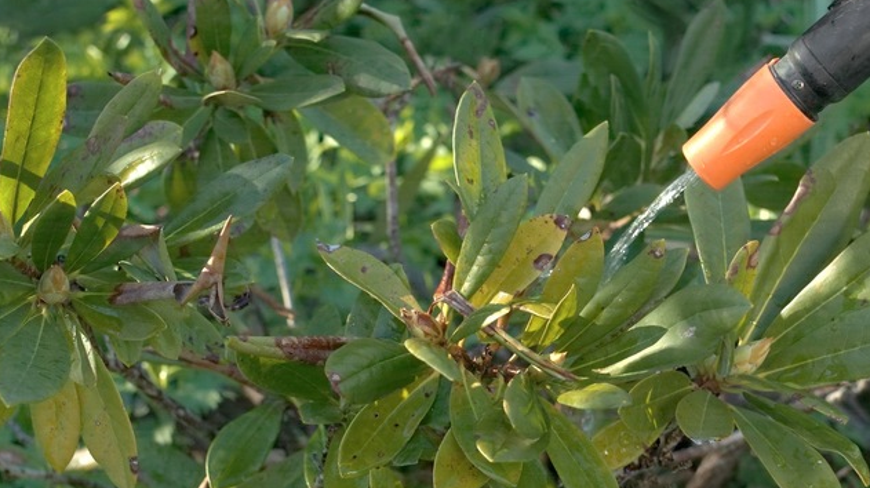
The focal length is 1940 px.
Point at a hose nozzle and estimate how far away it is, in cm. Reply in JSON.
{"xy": [746, 130], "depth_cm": 94.2}
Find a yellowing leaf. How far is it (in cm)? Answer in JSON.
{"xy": [31, 127], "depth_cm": 91.1}
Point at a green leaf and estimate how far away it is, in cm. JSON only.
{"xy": [866, 342], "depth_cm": 93.5}
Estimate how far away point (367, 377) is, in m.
0.91
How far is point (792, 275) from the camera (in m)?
0.99
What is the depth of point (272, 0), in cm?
107.3
